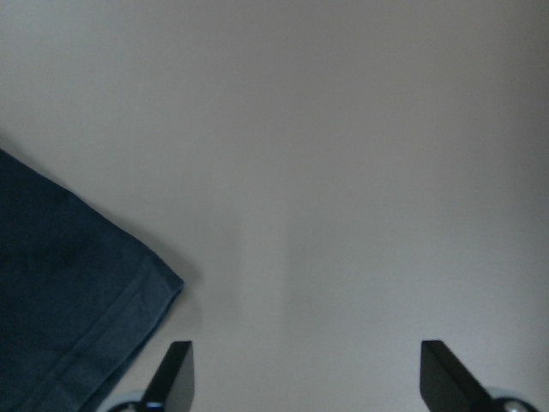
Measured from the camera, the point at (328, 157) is 9.2 in away.
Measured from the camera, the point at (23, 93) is 8.9 in away.
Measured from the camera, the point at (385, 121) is 9.4 in away.
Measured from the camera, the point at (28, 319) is 8.0 in away.
